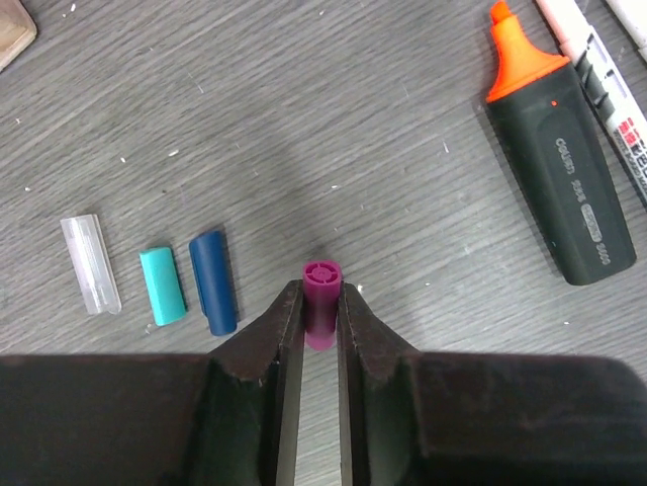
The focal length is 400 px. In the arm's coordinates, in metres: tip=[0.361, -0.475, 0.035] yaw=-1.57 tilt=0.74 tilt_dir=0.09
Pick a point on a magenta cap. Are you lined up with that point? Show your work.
Magenta cap: at (321, 275)
Spot straight below the gripper: (318, 289)
Gap right in the image ≈ 0.003 m
Gap up in the image ≈ 0.011 m
Image right, in the arm's axes = (cos(yaw), sin(yaw)) = (cos(-1.57), sin(-1.57)) = (0.001, -1.000)
Image up, in the arm's axes = (-sin(yaw), cos(yaw)) = (1.000, 0.001)
Move = gap right × image right + gap up × image up = 0.003 × (0.001, -1.000) + 0.011 × (1.000, 0.001) = (0.011, -0.003) m
Goal = tip + move = (0.361, -0.475) + (0.011, -0.003) = (0.372, -0.478) m
Distance to move = √(0.011² + (-0.003)²) = 0.011 m
Lined up (within 0.02 m)? 0.011 < 0.02, so yes
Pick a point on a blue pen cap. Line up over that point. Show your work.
Blue pen cap: at (209, 267)
Spot straight below the gripper: (318, 289)
Gap right in the image ≈ -0.043 m
Gap up in the image ≈ 0.007 m
Image right, in the arm's axes = (cos(yaw), sin(yaw)) = (cos(-1.57), sin(-1.57)) = (0.001, -1.000)
Image up, in the arm's axes = (-sin(yaw), cos(yaw)) = (1.000, 0.001)
Move = gap right × image right + gap up × image up = -0.043 × (0.001, -1.000) + 0.007 × (1.000, 0.001) = (0.007, 0.043) m
Goal = tip + move = (0.361, -0.475) + (0.007, 0.043) = (0.368, -0.432) m
Distance to move = √(0.007² + 0.043²) = 0.044 m
Lined up to begin with (within 0.02 m)? 0.044 ≥ 0.02, so no
